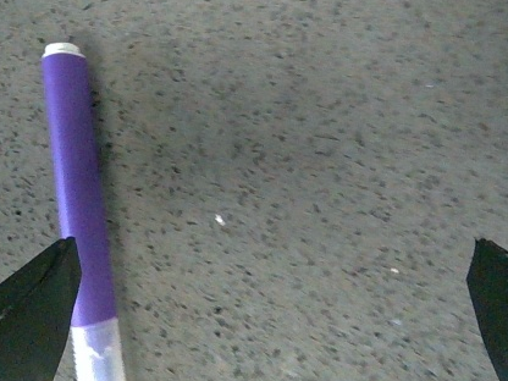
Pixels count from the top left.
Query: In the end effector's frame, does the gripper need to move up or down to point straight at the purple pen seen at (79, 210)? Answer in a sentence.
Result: For pointing at the purple pen seen at (79, 210), the required vertical shift in the end effector's frame is down.
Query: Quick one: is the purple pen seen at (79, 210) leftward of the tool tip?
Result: Yes
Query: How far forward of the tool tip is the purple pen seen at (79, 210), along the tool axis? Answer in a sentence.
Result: Moving straight along its axis, the tool tip reaches the level of the purple pen seen at (79, 210) after 57 mm.
